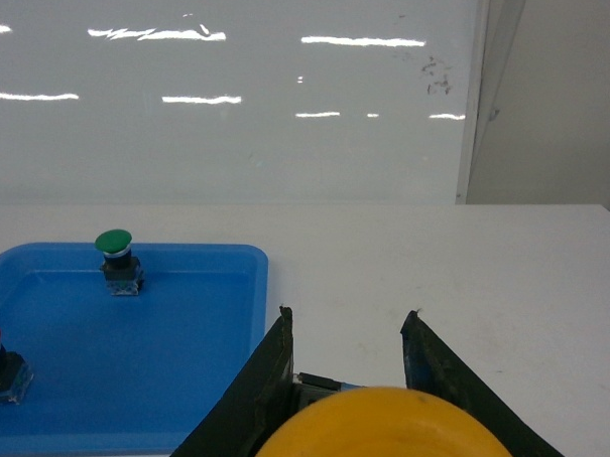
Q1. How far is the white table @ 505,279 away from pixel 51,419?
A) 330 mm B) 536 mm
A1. B

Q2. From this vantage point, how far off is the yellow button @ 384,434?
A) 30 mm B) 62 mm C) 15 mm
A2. B

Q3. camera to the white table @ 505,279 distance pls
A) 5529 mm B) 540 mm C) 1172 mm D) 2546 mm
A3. B

